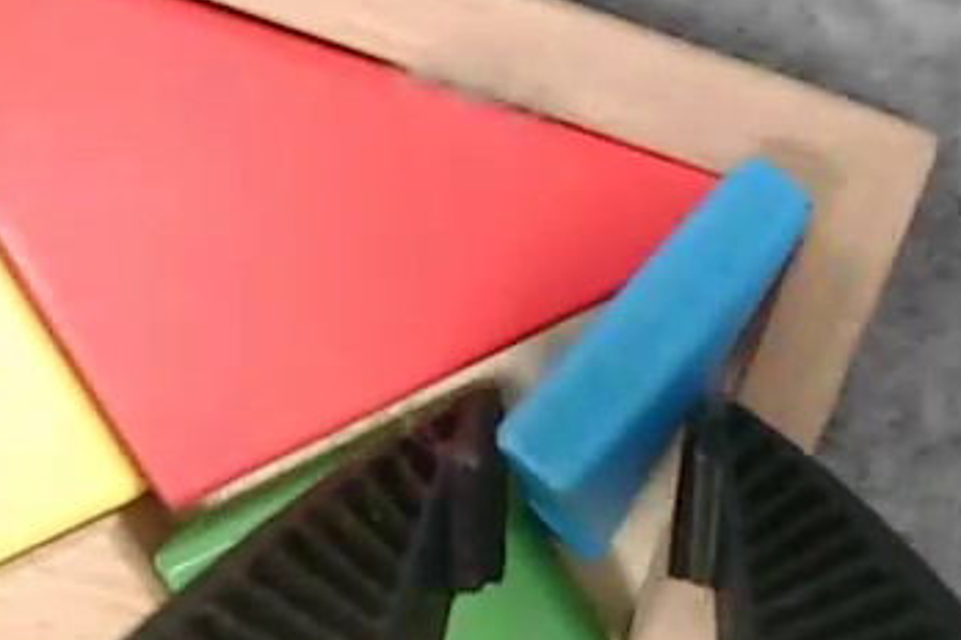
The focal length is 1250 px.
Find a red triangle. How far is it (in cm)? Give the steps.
Location: (266, 233)
Endpoints: (110, 421), (246, 21)
Span in pixels = √((246 − 110)² + (421 − 21)²) = 422 px
True span ≈ 4.2 cm
Distance = focal length × true span ÷ span in pixels = 1250 × 4.2 ÷ 422 = 12.4 cm
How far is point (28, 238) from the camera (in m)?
0.121
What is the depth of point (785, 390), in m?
0.127
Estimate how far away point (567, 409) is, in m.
0.113
